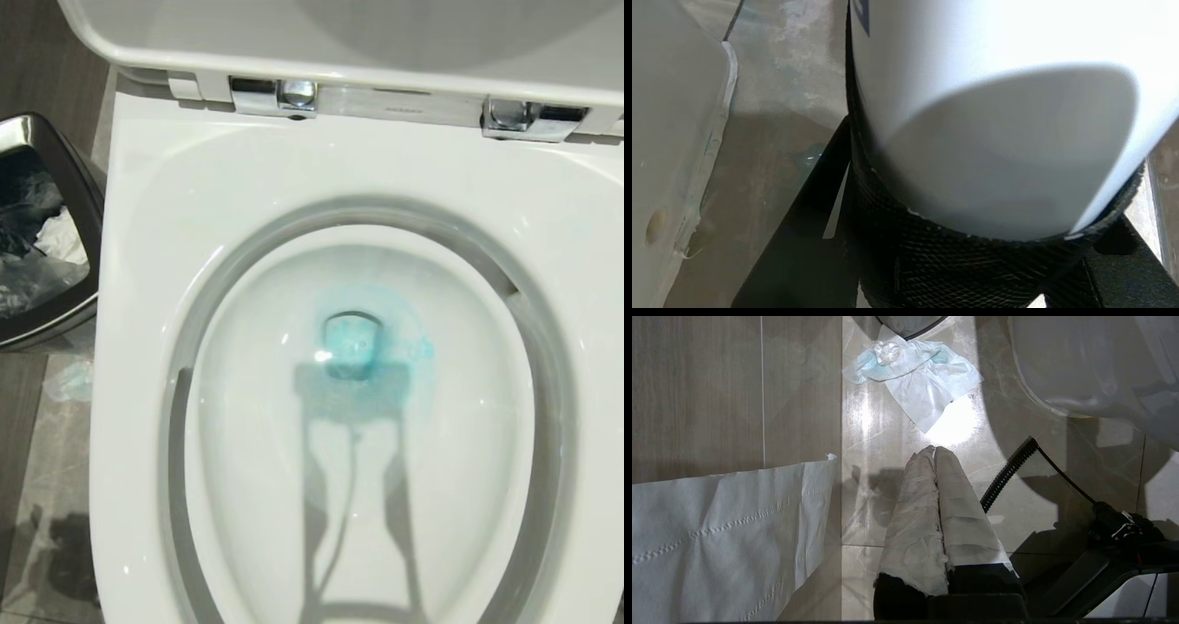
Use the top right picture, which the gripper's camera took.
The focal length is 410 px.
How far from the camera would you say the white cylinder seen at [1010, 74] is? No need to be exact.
Close to 5 cm.
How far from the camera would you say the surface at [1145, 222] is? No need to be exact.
Close to 30 cm.
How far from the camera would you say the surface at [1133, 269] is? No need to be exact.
Close to 8 cm.
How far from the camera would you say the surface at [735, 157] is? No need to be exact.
Close to 25 cm.
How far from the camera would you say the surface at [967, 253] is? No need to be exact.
Close to 7 cm.
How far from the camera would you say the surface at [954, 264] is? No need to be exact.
Close to 7 cm.
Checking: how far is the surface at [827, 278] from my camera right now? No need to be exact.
The depth is 7 cm.
